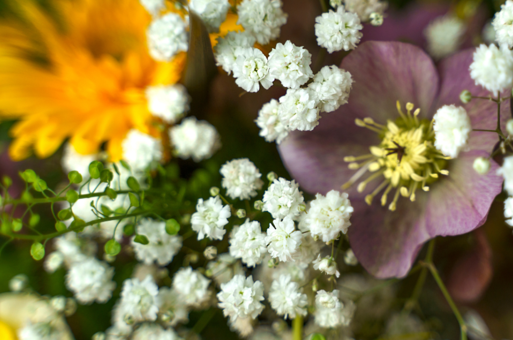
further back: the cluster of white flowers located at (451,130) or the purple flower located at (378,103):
The purple flower.
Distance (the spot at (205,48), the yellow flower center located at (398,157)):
5.4 centimeters.
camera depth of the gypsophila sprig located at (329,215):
9.9 centimeters.
